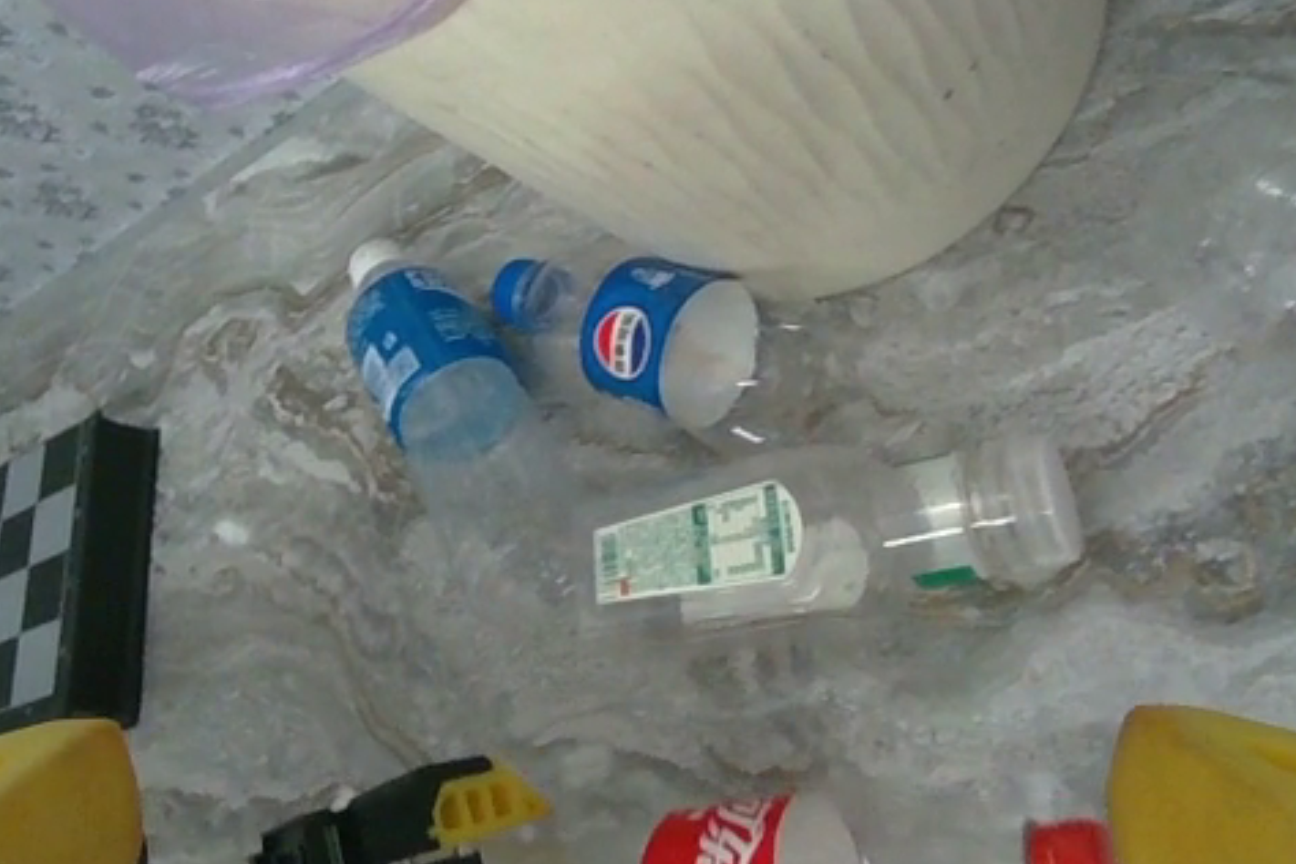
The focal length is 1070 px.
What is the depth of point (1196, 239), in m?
0.345
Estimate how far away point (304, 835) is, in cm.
31.1
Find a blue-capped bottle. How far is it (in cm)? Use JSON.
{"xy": [649, 332], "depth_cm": 38.5}
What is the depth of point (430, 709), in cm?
46.7
